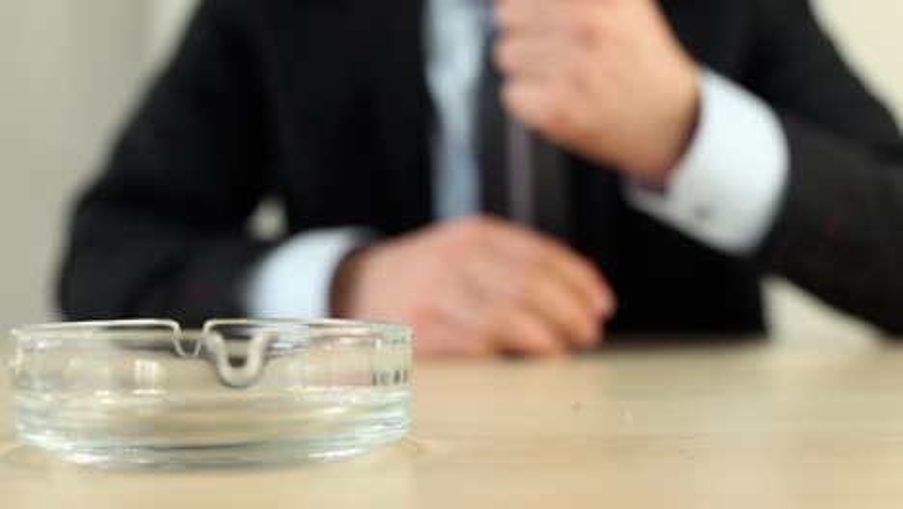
**Question:** How long does the clear glass ashtray rim at [234, 400] measure from end to end?
A. 0.15 meters
B. 0.11 meters
**Answer:** B.

**Question:** camera to the clear glass ashtray rim at [234, 400] distance pls
A. 0.10 meters
B. 0.23 meters
C. 0.05 meters
D. 0.49 meters
**Answer:** D.

**Question:** Give the depth of the glass ashtray relative to the camera.
A. 0.49 meters
B. 0.33 meters
C. 1.08 meters
D. 0.73 meters
**Answer:** A.

